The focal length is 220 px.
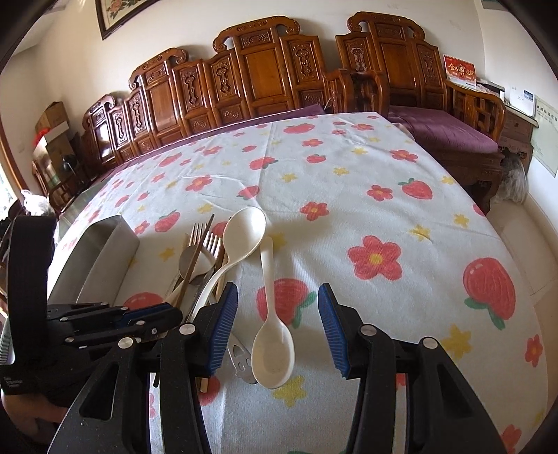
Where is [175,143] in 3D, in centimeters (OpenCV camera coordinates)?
(-64.3, -58.4, 115.6)

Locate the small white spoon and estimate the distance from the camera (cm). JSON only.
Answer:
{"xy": [272, 335], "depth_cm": 15.8}

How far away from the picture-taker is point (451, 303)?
0.138 m

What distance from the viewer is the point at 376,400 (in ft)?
0.142

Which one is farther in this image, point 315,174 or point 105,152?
point 105,152

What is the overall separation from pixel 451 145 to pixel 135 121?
6.129 feet

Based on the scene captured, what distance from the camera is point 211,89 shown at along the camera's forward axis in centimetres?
103.8

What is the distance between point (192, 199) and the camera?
1.127 feet

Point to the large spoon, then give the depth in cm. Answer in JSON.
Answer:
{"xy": [241, 234], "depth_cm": 24.1}

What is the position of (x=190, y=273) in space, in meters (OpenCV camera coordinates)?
(-0.093, 0.041, 0.216)

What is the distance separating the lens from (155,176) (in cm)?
48.9

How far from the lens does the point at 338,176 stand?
303 millimetres

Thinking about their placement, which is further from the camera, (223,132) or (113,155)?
(113,155)

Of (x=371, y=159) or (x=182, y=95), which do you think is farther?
(x=182, y=95)

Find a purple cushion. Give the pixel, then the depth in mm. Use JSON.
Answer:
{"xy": [446, 129], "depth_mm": 581}

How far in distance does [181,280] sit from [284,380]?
0.153 meters

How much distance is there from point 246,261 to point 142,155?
1.504 metres

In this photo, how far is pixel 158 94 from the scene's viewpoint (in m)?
1.052

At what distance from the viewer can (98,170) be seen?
137.2cm

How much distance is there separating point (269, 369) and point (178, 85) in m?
1.520
